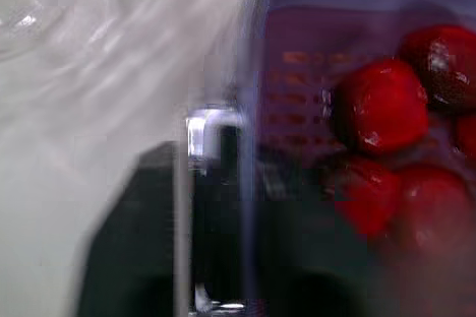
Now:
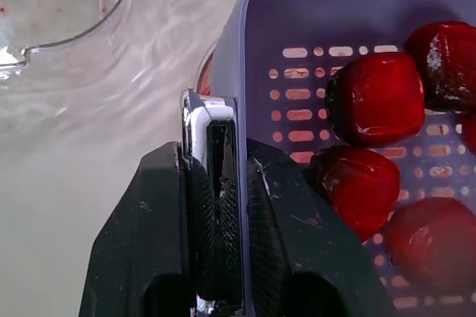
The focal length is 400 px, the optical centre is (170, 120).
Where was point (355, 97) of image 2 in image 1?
moved
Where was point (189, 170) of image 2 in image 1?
on the gripper
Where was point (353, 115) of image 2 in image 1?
moved
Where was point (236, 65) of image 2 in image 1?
moved
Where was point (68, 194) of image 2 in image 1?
[12, 221]
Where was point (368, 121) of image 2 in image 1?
moved
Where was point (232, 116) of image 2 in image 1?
moved
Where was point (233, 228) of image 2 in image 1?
on the gripper
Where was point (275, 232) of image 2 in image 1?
on the gripper
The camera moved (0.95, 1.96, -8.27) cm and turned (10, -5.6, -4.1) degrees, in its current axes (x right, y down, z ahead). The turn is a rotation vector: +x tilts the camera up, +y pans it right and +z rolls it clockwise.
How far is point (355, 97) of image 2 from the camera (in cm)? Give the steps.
Match in image 1: it moved, so can't triangulate
Depth by eye ≈ 12.1 cm
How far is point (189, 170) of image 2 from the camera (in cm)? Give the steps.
Match in image 1: it moves with the camera, so can't triangulate
Depth by eye ≈ 8.0 cm
